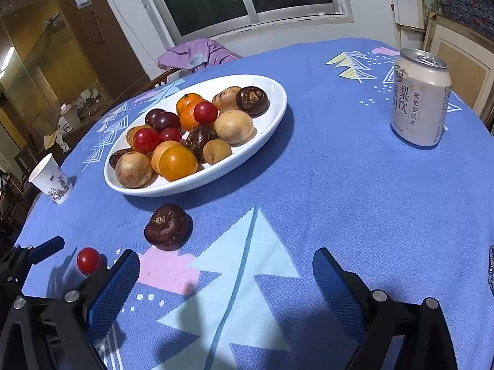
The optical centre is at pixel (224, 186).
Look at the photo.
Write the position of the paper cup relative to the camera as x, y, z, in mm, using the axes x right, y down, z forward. [-333, -25, 297]
